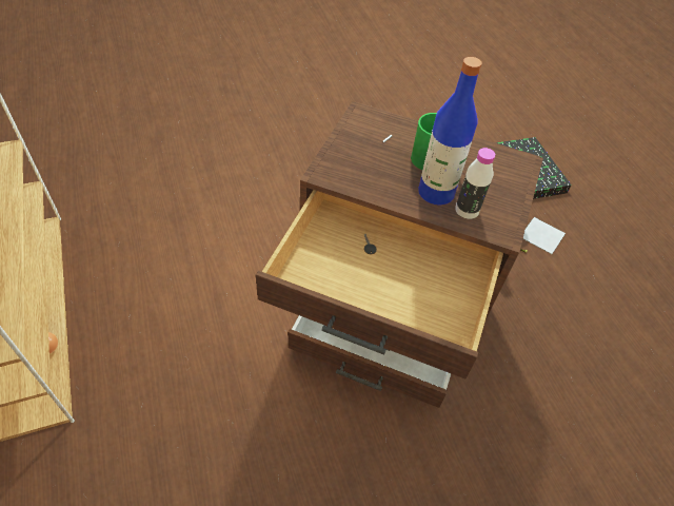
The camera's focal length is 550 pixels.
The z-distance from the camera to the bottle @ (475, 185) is 40.8 inches.
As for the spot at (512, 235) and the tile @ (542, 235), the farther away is the tile @ (542, 235).
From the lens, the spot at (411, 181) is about 45.8 inches away.
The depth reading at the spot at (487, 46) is 98.3 inches.
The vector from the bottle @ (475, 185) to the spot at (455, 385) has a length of 24.4 inches.
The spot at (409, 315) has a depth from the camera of 42.0 inches.
